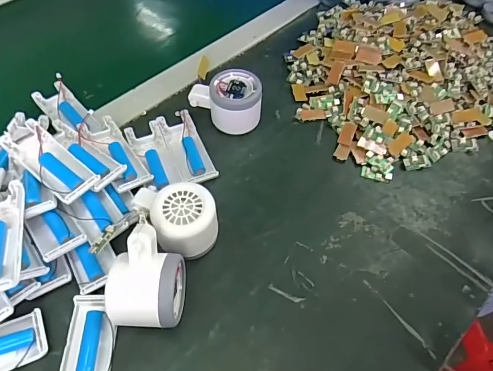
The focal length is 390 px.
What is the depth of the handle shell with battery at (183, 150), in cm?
44.6
